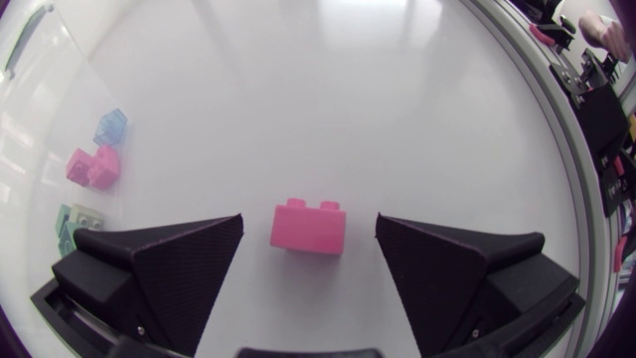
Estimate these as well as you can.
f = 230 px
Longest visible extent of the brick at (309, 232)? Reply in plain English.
I make the brick at (309, 232) about 3.1 cm.
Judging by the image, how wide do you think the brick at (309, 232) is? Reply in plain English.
Best guess: 2.0 cm.
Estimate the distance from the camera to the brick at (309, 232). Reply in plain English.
It's 9.3 cm away.
